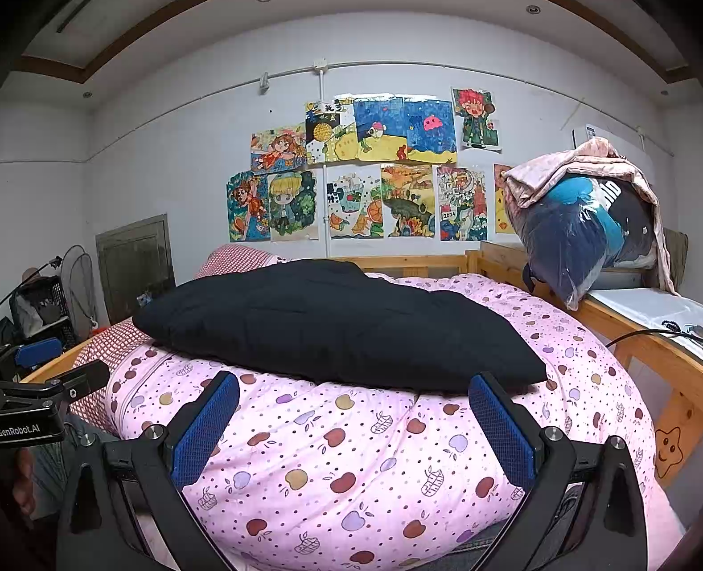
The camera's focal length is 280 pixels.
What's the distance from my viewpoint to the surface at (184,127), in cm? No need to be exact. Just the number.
124
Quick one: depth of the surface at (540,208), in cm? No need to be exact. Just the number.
55
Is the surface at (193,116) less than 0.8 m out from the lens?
No
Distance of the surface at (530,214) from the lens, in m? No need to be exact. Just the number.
0.59
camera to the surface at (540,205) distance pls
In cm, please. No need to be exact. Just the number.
55
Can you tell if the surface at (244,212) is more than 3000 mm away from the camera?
No
